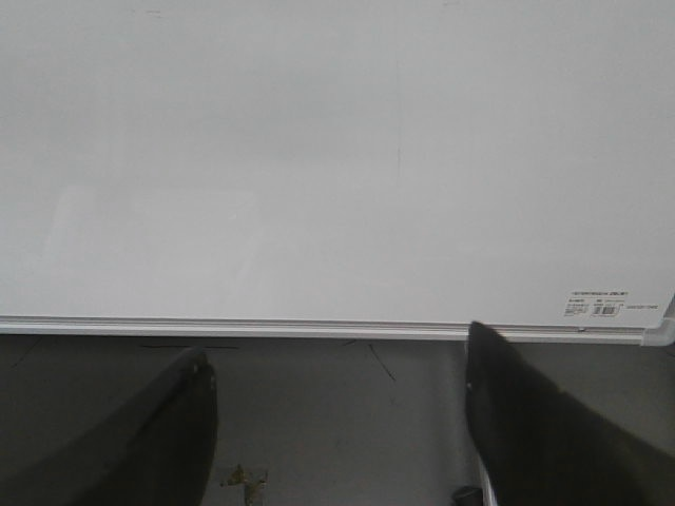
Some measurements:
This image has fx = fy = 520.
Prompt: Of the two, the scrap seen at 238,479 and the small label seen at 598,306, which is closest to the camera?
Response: small label

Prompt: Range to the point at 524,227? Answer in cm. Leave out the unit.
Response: 38.6

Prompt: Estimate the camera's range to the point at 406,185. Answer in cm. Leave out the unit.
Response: 36.4

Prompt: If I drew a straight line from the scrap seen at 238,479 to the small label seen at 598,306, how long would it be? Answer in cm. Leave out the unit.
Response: 80.9

